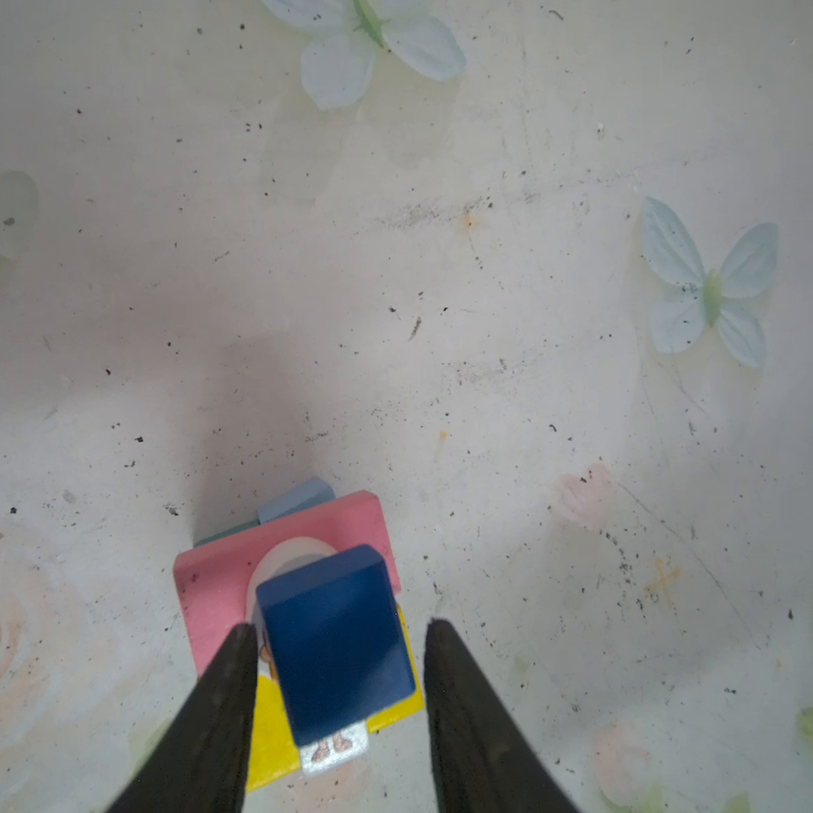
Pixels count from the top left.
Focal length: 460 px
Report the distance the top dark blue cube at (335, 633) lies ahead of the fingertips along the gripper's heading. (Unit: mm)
6 mm
